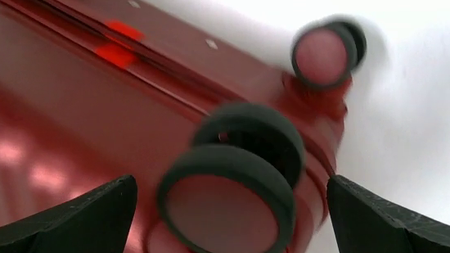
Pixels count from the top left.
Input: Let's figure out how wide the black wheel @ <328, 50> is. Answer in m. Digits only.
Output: 0.067
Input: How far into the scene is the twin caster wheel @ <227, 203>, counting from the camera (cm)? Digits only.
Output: 14.3
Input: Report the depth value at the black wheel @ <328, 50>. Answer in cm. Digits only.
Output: 26.0
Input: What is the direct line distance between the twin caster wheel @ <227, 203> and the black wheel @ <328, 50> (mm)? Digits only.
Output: 174
